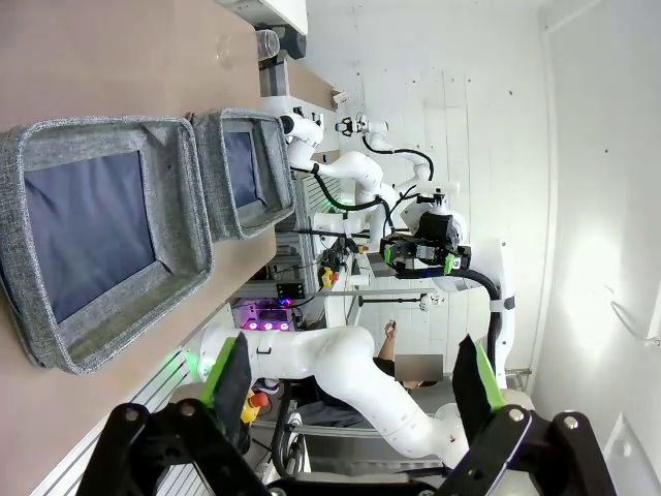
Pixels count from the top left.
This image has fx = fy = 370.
the spot at (529, 193) distance from lens = 3.1 m.
the spot at (578, 285) distance from lens = 2.7 m.
the spot at (159, 169) distance from lens = 0.5 m.
the spot at (328, 125) distance from lens = 2.3 m.
